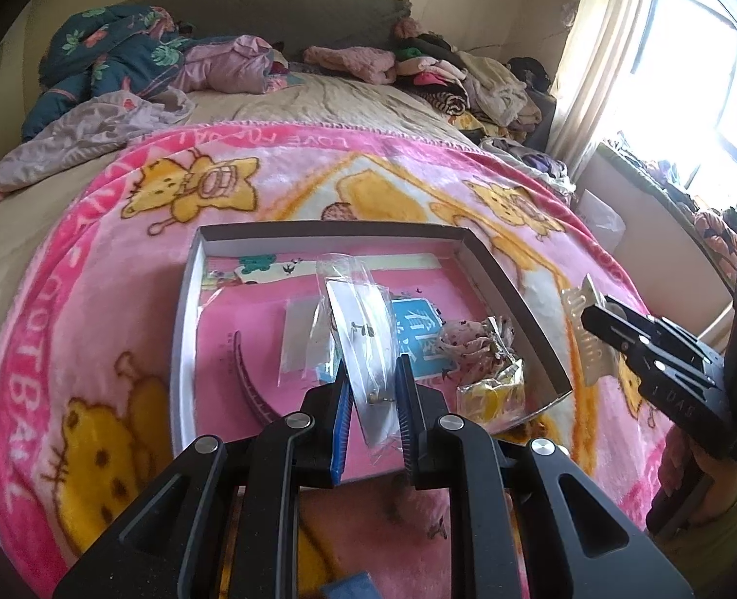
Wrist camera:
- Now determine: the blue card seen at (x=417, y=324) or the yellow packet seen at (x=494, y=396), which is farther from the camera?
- The blue card
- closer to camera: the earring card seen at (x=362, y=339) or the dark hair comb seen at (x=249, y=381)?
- The earring card
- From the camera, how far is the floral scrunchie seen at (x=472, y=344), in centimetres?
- 23.4 centimetres
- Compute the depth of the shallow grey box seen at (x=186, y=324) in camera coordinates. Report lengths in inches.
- 7.6 inches
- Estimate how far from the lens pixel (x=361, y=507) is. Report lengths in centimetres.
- 16.2 centimetres
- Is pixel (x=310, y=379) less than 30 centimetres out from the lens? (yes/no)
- Yes
